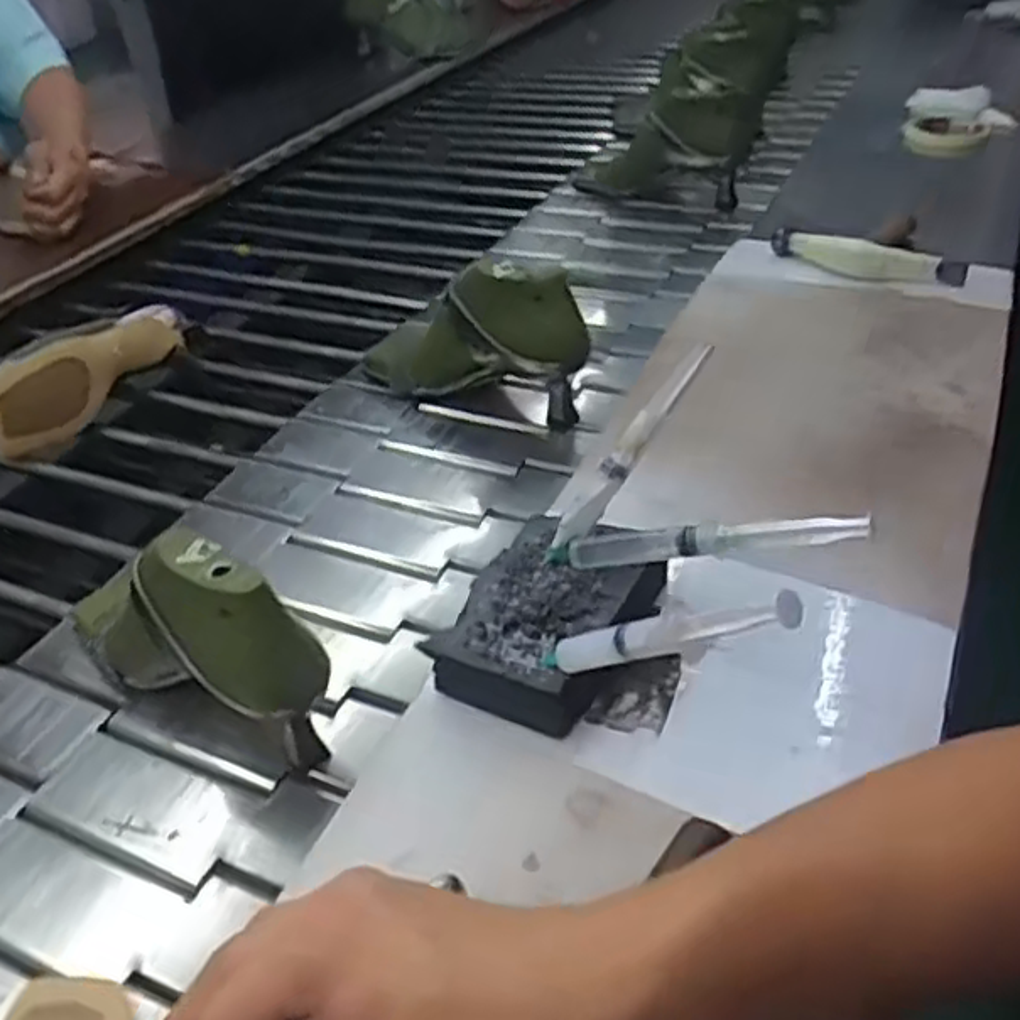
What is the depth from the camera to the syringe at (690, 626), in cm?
42.7
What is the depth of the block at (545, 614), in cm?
52.6
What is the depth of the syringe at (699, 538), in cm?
50.7
